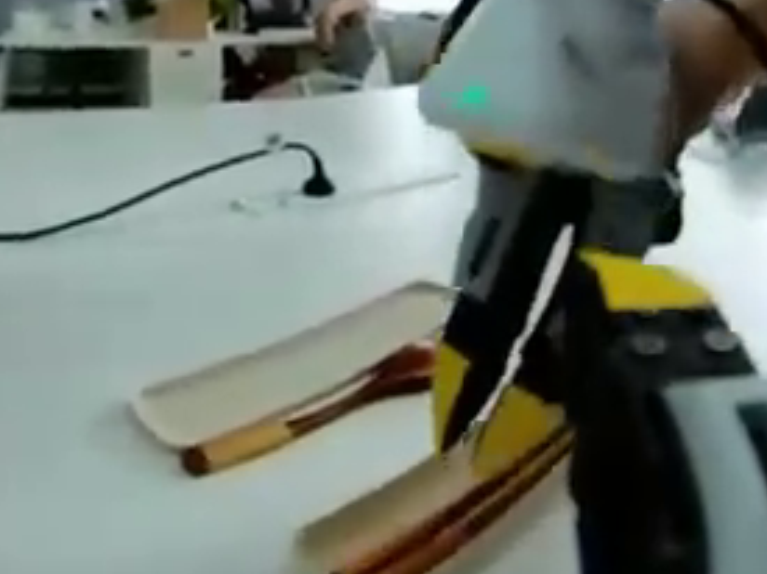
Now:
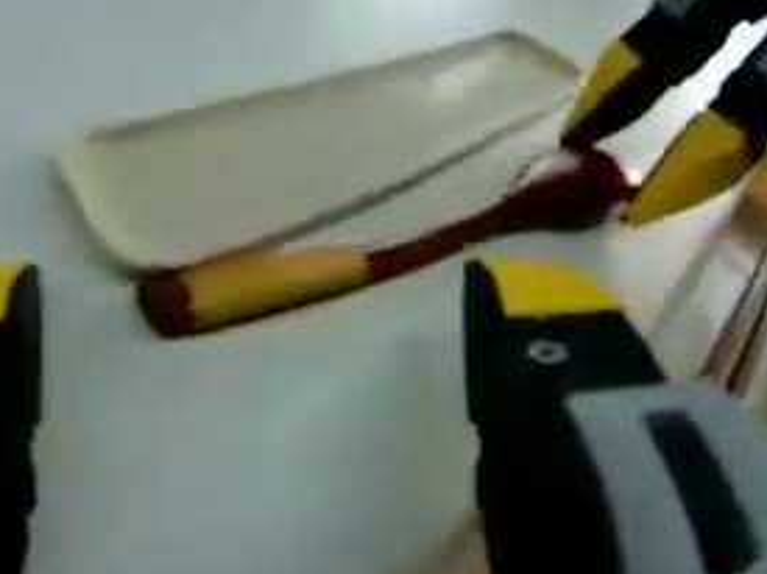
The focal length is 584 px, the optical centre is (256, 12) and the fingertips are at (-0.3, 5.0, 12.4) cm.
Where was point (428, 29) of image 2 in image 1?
[362, 291]
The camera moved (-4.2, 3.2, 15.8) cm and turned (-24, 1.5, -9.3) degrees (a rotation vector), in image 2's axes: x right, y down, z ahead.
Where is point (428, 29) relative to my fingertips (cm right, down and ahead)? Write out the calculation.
In image 1: (362, 291)
Lens distortion: large, but it mostly cancels out here
Corrected for the turn = (362, 291) rotated by (24, -1.5, 9.3) degrees = (313, 39)
Shift in x = 313 − 428 = -115 px
Pixels from centre = 313 − 256 = 57 px
Depth = (focal length × move right − pixels from centre × move ahead) ÷ shift = (584 × (-4.2) − 57 × 15.8) ÷ (-115) = (-2452.8 − 900.6) ÷ (-115) = -3353.4 ÷ (-115) = 29.2 cm
Right of the camera ≈ 8.8 cm
Down from the camera ≈ 0.8 cm
From the fingertips = (right, down, depth) − fingertips = (8.8, 0.8, 29.2) − (-0.3, 5.0, 12.4) = (9.1, -4.2, 16.8) cm
Would the fingertips close on that exact spot? no
